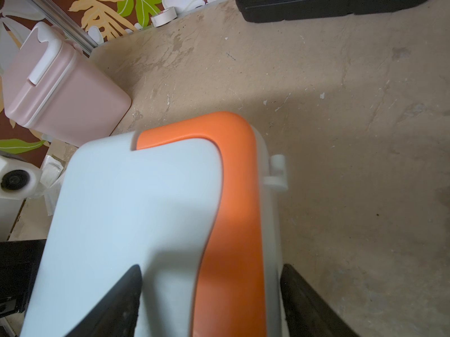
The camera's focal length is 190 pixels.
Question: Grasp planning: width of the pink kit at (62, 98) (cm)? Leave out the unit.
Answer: 14.8

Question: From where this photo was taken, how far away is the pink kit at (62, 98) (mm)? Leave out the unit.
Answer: 334

